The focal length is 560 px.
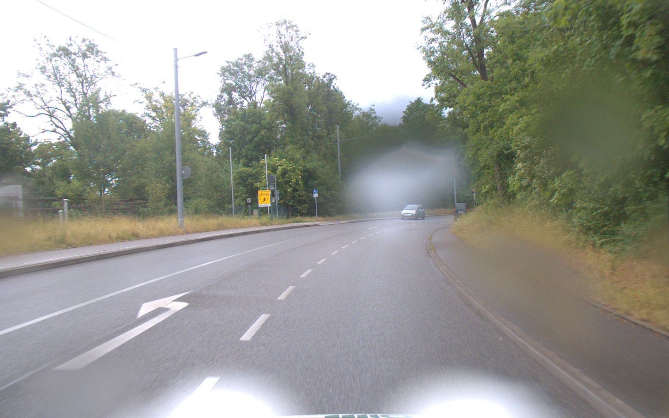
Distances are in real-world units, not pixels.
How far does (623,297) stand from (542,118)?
973 centimetres

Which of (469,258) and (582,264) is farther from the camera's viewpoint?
(469,258)

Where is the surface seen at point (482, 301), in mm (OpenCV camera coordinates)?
(2213, 1419, 8719)

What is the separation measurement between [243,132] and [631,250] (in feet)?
198

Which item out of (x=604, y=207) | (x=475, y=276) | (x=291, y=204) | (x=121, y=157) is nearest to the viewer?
(x=604, y=207)

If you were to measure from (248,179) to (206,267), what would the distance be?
41464 mm

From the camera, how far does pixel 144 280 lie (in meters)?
11.2

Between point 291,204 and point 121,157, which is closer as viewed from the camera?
point 121,157

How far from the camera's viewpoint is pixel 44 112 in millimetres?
63547

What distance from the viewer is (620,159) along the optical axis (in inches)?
374

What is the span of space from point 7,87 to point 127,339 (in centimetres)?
6909

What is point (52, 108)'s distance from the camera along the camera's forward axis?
204ft

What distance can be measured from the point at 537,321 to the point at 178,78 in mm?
26287

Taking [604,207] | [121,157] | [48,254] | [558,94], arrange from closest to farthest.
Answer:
[604,207] < [558,94] < [48,254] < [121,157]

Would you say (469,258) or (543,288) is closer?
(543,288)

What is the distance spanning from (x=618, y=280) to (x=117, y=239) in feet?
64.4

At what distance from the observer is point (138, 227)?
84.2 ft

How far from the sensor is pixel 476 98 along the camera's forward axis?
19.9 metres

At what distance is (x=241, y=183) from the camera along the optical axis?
5478cm

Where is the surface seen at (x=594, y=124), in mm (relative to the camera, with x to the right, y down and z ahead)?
(4916, -1491, 10870)

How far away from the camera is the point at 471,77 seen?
2229 cm

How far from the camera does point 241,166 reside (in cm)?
6112

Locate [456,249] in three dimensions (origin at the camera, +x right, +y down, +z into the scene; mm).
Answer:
(3760, 1335, 18130)
